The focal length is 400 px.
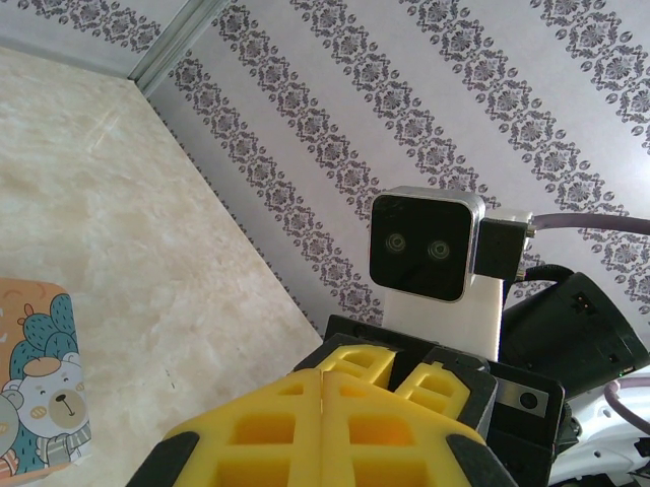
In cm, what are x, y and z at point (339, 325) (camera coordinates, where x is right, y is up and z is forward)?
(1.0, -3.6, 18.4)

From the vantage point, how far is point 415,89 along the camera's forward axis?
2.150 ft

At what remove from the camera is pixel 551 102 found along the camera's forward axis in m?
0.600

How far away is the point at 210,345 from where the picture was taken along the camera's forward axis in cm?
49.1

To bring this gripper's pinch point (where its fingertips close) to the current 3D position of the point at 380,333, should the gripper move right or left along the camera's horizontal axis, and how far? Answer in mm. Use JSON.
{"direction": "right", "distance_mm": 26}

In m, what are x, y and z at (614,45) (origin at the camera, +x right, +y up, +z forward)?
(0.422, 0.287, 0.563)

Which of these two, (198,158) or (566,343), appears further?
(198,158)

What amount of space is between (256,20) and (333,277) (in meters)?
0.489

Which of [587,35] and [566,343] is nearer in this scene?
[566,343]

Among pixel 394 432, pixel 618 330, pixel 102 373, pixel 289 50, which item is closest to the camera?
pixel 394 432

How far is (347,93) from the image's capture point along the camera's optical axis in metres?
0.690

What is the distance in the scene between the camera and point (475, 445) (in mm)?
60

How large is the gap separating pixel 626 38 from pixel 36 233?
786 mm

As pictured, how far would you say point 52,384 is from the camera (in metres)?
0.255

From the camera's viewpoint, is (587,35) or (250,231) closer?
(587,35)

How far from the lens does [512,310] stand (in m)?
0.226

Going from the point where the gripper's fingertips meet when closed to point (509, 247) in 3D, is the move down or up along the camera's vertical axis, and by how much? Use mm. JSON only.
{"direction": "up", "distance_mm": 34}

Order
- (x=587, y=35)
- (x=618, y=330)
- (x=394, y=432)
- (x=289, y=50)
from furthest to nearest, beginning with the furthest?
(x=289, y=50), (x=587, y=35), (x=618, y=330), (x=394, y=432)

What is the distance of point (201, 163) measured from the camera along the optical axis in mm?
798

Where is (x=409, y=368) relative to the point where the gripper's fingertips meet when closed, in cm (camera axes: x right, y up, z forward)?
(3.6, -1.5, 6.6)

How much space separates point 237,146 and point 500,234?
0.686 m

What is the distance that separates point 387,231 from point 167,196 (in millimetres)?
516

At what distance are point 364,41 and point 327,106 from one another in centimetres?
12.0

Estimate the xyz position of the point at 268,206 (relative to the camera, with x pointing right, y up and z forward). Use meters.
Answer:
(-0.096, 0.078, 0.773)

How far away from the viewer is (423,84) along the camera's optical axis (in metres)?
0.650

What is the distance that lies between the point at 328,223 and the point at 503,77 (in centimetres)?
37.0

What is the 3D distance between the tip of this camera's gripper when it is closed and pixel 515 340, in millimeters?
161
